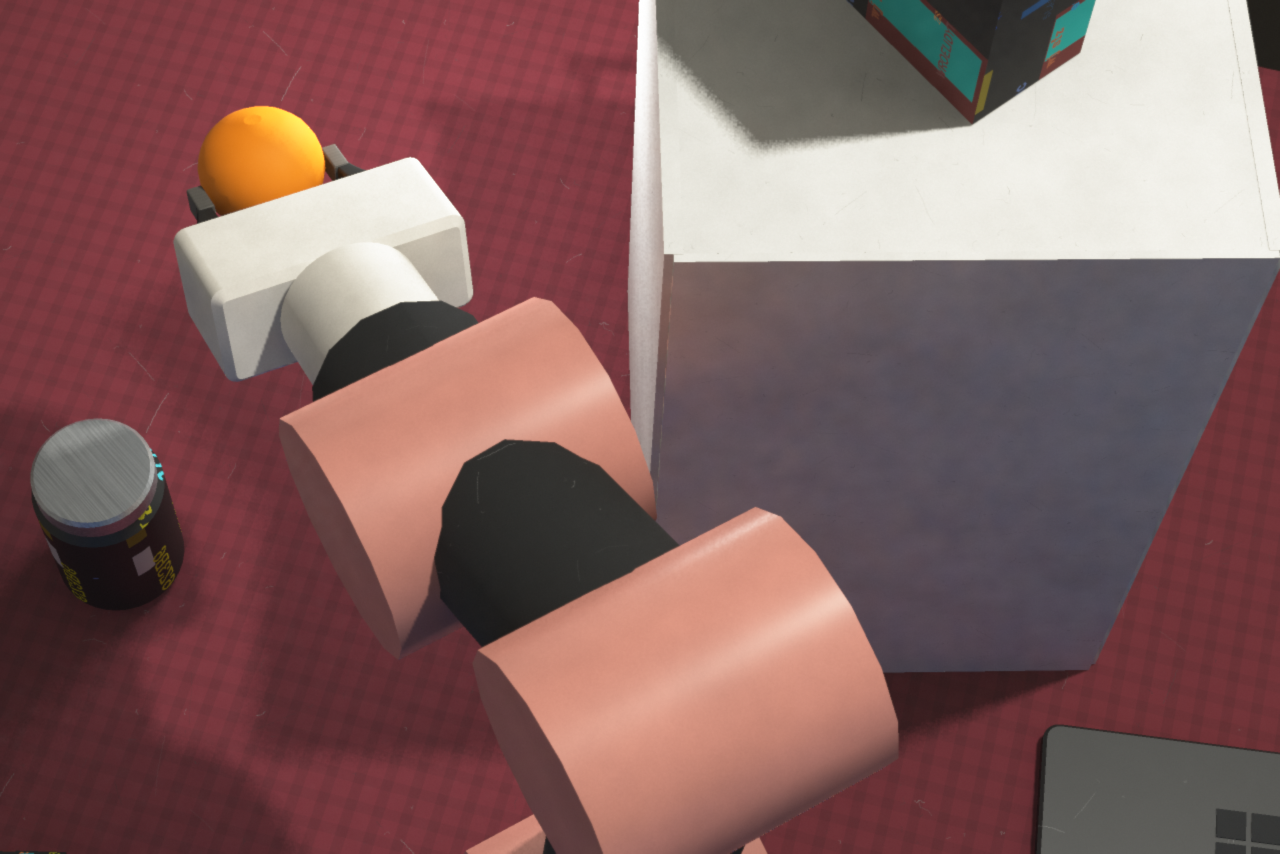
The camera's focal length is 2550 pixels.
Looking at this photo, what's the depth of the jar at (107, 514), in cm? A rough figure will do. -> 134 centimeters
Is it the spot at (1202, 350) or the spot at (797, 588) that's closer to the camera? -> The spot at (797, 588)
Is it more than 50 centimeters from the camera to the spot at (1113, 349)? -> Yep
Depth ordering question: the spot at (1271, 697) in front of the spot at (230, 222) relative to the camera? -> Nope
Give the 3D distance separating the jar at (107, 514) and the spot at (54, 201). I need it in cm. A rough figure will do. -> 30 centimeters
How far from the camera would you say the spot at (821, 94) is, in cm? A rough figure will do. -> 108 centimeters
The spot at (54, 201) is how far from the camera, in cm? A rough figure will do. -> 156 centimeters
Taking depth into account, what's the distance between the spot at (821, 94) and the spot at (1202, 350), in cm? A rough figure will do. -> 20 centimeters
